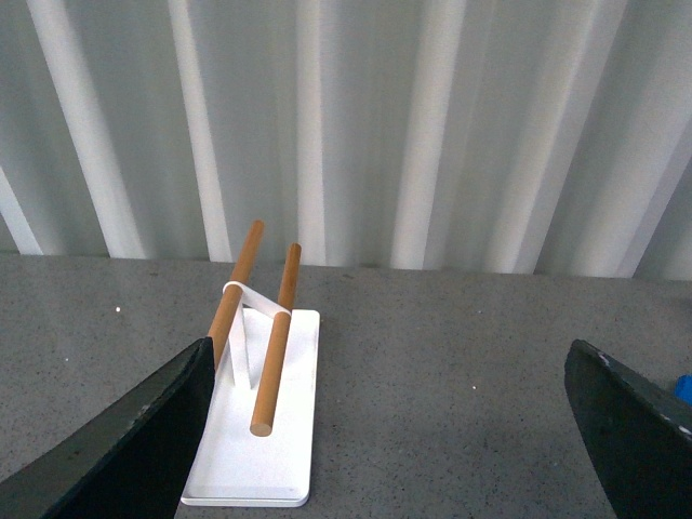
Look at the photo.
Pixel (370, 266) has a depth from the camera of 0.722 meters.
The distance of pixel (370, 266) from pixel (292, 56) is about 0.340 meters.
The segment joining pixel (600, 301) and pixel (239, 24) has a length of 0.615 meters.
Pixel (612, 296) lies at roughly 0.641 meters from the camera.
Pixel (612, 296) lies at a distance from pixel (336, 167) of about 0.453 meters.
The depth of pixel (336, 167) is 0.584 meters.
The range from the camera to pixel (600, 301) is 0.629 meters.
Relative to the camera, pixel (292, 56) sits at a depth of 0.525 meters.
